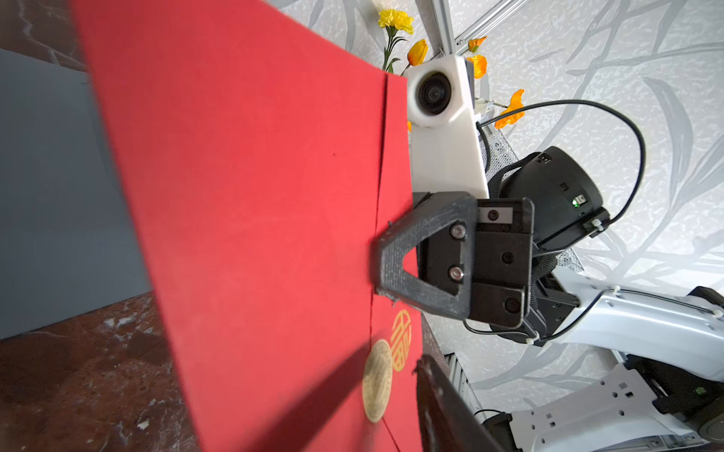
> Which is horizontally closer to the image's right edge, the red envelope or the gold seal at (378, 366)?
the gold seal
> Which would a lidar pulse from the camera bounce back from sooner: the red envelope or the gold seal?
the red envelope
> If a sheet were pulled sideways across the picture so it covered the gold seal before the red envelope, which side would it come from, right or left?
right
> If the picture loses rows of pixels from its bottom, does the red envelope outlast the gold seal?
yes
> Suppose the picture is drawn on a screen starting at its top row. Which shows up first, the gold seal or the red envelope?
the red envelope
